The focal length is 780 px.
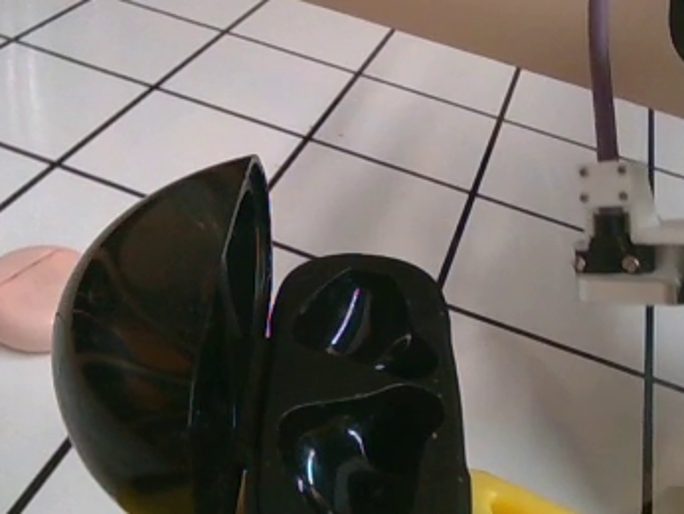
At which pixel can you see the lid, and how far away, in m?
(163,354), 0.065 m

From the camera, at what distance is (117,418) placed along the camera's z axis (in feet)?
0.212

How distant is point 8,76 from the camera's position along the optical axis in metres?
0.447

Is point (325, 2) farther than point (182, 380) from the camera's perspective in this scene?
Yes

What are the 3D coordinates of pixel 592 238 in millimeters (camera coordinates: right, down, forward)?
(88, -7, 277)

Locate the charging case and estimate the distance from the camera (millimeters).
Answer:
[360, 501], 71 millimeters

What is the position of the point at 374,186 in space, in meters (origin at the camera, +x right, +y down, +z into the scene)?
(0.018, -0.039, 0.428)

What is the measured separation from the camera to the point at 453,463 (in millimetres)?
71

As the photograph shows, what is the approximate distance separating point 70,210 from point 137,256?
31.2cm

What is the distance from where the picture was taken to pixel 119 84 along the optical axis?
46.4 cm

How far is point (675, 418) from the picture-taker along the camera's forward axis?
0.333 metres

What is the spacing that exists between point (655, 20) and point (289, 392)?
2.013 ft

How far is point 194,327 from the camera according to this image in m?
0.067

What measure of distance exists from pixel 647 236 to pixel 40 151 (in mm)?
293

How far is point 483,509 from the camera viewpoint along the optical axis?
0.257 feet

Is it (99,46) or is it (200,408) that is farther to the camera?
(99,46)

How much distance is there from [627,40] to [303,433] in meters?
0.618

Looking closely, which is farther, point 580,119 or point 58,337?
point 580,119

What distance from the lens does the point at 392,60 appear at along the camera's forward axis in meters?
0.559
